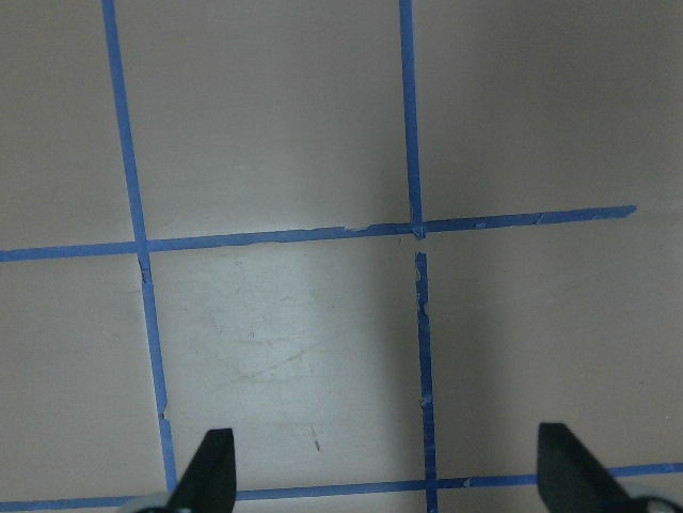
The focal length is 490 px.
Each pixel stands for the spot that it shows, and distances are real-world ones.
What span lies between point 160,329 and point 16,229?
6.38 inches

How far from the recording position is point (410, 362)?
1.525 ft

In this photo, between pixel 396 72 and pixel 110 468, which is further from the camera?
pixel 110 468

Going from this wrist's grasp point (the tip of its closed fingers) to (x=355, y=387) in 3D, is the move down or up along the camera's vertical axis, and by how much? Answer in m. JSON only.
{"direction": "down", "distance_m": 0.066}

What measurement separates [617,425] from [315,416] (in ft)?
0.944

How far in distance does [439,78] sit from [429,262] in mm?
164

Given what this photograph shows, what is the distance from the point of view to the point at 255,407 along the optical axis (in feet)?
1.546

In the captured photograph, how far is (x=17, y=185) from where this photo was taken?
453 millimetres

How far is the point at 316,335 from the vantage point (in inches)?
18.23

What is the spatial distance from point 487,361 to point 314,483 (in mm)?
204

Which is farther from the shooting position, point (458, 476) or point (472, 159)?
point (458, 476)

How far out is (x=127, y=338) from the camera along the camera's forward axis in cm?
46.6

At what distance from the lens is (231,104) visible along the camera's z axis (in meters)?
0.442

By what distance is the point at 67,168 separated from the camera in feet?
1.477

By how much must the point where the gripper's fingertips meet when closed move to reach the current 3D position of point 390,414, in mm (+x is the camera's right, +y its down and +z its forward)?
(30, 92, 310)

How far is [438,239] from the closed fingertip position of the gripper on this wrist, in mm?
309

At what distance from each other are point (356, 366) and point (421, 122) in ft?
0.760

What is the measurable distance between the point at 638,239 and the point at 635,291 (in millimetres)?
47

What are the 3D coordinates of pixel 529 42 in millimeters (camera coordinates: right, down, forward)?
(161, -188, 433)

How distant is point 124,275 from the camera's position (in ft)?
1.510

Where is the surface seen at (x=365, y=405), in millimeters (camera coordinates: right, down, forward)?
(18, 142, 470)

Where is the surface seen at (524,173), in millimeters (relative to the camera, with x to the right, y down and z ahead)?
(161, -74, 445)

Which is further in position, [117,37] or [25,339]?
[25,339]

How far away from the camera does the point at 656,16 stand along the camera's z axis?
16.90 inches

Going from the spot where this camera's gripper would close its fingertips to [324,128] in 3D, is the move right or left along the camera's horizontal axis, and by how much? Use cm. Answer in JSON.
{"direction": "left", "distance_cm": 3.1}
